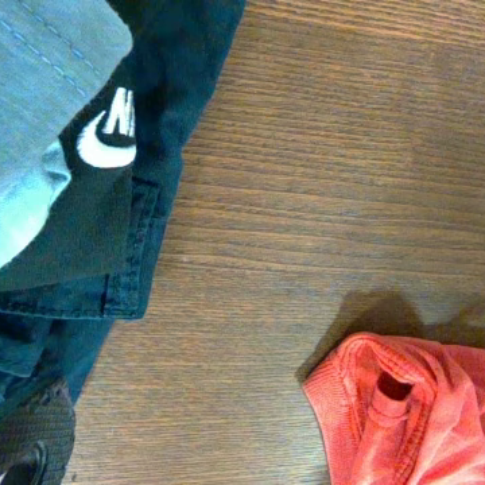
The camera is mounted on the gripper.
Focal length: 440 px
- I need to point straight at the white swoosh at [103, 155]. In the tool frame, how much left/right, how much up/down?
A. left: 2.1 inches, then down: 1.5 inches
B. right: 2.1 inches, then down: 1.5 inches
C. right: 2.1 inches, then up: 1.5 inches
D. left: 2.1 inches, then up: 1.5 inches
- D.
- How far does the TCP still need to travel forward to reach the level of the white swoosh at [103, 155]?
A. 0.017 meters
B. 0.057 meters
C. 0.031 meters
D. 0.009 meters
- B.
